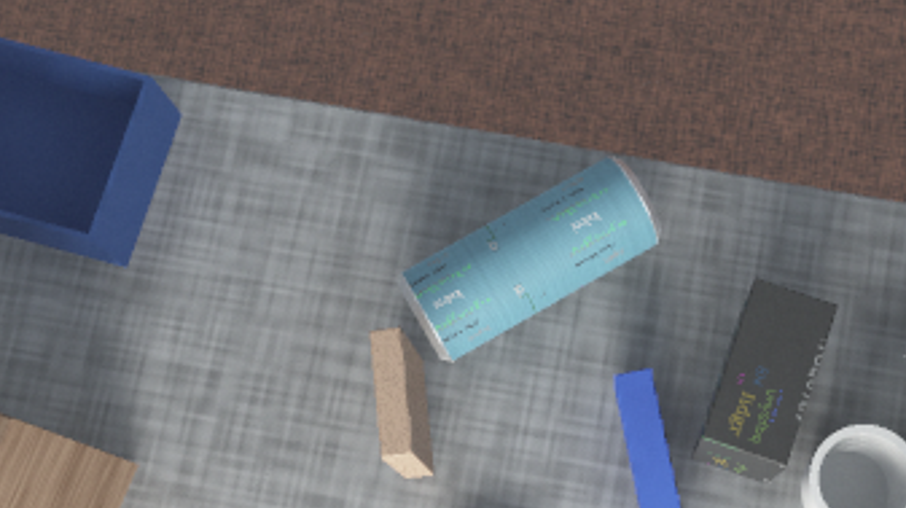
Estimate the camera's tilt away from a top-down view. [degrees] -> approx. 17 degrees
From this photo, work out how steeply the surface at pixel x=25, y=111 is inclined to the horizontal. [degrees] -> approx. 0 degrees
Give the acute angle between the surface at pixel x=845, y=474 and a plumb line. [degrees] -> approx. 90 degrees
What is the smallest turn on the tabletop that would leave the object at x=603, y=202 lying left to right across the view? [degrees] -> approx. 29 degrees
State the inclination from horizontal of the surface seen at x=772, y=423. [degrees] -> approx. 0 degrees
